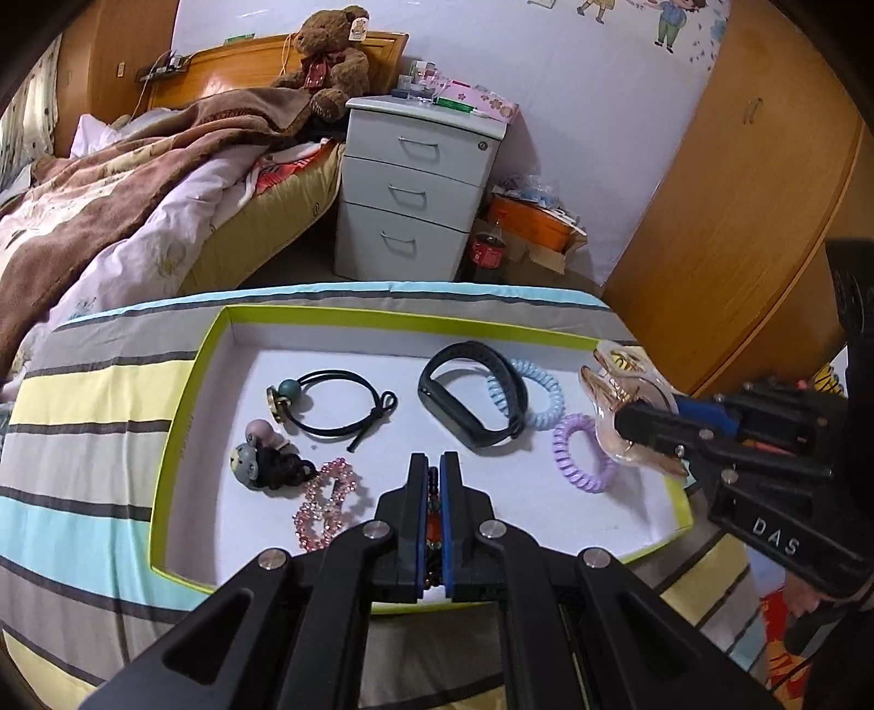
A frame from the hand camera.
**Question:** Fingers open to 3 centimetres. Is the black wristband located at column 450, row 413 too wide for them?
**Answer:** Yes.

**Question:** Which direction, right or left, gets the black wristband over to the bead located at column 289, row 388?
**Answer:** Left.

